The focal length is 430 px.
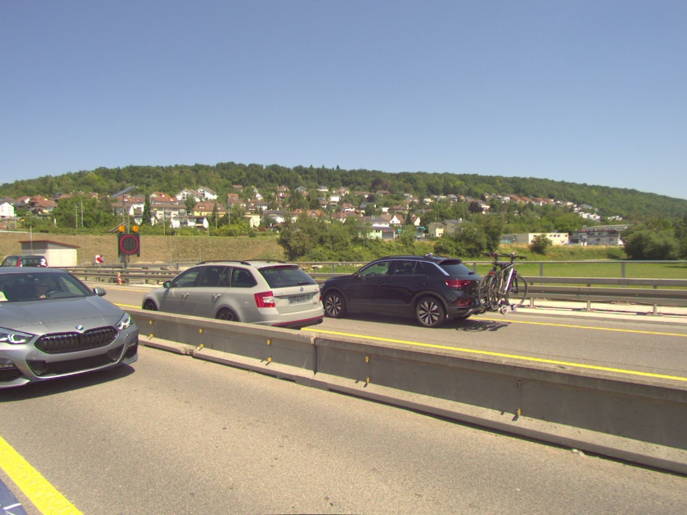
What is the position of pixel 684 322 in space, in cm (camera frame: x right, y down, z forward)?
(713, 132, 946)

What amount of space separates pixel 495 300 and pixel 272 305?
4.52 m

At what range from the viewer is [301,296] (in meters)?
6.87

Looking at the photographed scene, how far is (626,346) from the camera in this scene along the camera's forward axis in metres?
7.19

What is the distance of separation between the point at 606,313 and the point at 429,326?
187 inches

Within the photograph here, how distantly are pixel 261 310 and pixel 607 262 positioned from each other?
10.0 m

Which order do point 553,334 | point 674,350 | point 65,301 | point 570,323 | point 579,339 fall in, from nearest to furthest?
point 65,301 < point 674,350 < point 579,339 < point 553,334 < point 570,323

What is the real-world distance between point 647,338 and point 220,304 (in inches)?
297

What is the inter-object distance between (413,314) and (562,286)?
4.47 meters

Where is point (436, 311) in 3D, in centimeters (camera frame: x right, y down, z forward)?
(192, 110, 913)

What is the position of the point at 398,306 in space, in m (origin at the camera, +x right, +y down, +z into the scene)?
(1.21, 1.06, 9.65)

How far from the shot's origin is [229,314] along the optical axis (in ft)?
24.0

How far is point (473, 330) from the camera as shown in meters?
8.91

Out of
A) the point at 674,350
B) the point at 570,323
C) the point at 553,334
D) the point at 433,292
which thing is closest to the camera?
the point at 674,350

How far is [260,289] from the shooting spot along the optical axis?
7.01 metres

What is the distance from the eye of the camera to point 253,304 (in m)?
6.97

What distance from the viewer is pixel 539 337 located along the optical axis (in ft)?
26.6

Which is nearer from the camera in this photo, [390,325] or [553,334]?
[553,334]

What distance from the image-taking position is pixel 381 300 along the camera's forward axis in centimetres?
993

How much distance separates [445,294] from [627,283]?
4.99 metres

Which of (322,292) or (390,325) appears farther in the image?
(390,325)

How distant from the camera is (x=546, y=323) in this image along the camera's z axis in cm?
981

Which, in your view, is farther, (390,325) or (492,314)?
(390,325)
